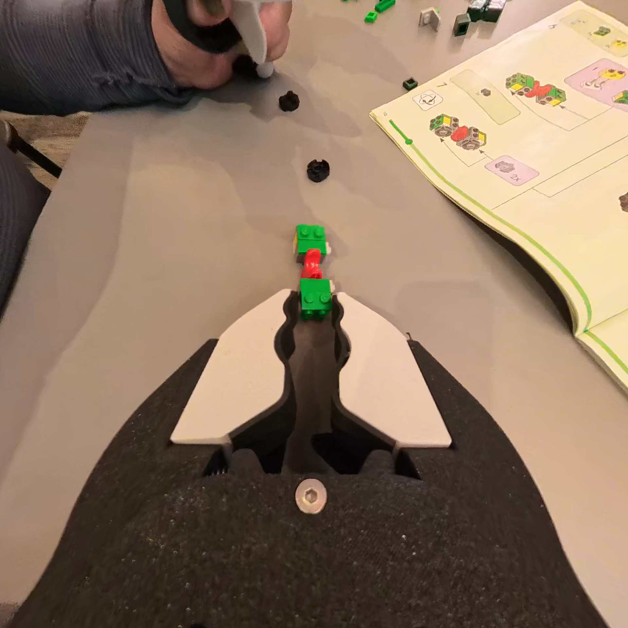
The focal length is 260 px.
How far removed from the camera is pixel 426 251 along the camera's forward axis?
0.156 m

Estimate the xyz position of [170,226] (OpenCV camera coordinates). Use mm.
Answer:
(-103, -63, 190)

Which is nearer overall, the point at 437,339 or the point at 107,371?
the point at 437,339

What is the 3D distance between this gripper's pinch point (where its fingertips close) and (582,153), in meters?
0.174

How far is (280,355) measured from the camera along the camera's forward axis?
3.54 inches

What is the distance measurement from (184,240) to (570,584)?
0.216m

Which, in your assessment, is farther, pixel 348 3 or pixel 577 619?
pixel 348 3

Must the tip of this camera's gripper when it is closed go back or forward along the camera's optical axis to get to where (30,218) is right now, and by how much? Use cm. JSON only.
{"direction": "forward", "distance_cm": 6.8}

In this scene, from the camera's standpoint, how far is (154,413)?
68mm

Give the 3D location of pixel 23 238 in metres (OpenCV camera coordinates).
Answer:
(-0.224, -0.059, 0.204)

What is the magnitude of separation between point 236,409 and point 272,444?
0.014 meters

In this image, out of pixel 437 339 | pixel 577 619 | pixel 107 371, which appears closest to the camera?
pixel 577 619

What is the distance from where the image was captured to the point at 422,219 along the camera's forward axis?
6.39 inches

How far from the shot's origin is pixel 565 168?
149mm

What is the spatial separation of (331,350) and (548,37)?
0.896ft

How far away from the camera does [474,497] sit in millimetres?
53

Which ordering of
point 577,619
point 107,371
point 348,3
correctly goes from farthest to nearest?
1. point 348,3
2. point 107,371
3. point 577,619

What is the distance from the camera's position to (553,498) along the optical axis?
0.373ft

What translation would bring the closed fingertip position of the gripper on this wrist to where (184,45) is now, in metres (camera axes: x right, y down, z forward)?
(-0.088, -0.172, 0.035)

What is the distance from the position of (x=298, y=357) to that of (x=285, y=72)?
23.9 centimetres

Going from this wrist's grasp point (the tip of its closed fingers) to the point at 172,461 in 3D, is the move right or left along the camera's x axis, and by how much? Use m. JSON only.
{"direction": "left", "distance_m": 0.032}

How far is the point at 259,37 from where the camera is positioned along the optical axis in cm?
14.3

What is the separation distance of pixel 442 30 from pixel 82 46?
0.275 m

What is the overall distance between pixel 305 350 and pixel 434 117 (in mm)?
182

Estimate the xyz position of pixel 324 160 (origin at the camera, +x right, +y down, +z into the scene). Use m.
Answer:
(0.008, -0.109, 0.187)

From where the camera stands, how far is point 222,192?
0.632 ft

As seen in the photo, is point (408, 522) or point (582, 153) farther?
point (582, 153)
